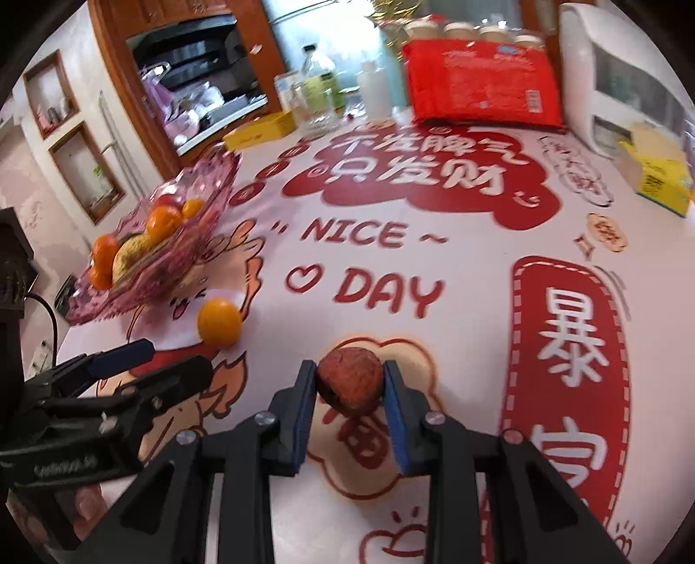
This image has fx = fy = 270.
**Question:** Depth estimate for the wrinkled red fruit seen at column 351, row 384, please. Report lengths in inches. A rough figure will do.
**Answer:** 4 in.

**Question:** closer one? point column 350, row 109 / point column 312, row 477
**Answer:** Point column 312, row 477.

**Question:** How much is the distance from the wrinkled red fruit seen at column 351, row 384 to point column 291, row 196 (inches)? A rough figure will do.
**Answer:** 10 in.

